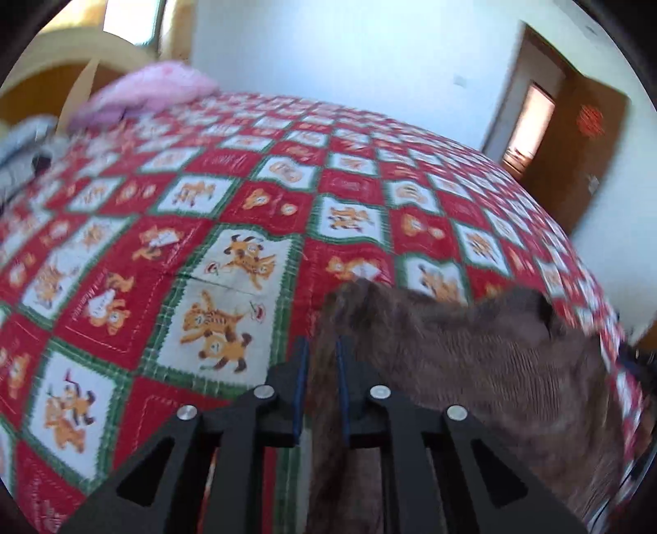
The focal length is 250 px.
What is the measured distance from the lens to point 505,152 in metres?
2.897

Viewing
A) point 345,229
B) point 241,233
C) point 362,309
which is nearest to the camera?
point 362,309

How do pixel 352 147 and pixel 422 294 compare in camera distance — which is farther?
pixel 352 147

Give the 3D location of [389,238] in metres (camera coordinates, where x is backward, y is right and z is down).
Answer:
(-0.268, 0.075, -0.045)

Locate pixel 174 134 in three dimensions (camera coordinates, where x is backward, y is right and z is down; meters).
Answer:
(-0.404, -0.314, -0.311)

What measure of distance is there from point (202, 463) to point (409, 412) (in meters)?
0.062

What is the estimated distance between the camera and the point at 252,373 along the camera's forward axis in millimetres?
144

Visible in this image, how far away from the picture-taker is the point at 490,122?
4.912 feet

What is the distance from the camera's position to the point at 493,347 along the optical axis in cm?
16.7

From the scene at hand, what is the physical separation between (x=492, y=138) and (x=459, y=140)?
2109 mm

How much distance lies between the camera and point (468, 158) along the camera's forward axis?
0.741 metres

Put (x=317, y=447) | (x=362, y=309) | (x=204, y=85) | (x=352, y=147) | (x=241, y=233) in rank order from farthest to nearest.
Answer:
(x=204, y=85), (x=352, y=147), (x=241, y=233), (x=362, y=309), (x=317, y=447)

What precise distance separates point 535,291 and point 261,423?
31.1 centimetres

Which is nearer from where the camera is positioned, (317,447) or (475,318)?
(317,447)

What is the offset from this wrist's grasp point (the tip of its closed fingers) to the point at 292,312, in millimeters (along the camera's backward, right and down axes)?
(-52, -21, -11)

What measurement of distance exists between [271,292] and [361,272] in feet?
0.273

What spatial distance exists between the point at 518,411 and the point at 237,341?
212mm

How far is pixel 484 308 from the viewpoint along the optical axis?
0.186 metres

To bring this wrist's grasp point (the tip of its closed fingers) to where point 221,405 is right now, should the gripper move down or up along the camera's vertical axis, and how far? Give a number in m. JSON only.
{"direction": "down", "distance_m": 0.038}

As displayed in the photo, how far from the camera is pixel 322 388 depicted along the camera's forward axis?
13.3 cm

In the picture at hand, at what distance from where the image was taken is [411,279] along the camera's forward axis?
0.227 m

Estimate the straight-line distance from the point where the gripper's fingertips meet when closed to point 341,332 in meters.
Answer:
0.030

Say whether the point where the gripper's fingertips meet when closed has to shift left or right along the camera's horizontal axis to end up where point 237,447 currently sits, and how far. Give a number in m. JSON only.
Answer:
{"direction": "left", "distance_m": 0.021}

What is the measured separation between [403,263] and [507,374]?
0.146 metres

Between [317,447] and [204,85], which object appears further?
[204,85]

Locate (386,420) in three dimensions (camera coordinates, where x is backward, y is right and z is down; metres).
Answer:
(-0.065, 0.019, 0.042)

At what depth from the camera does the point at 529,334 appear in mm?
195
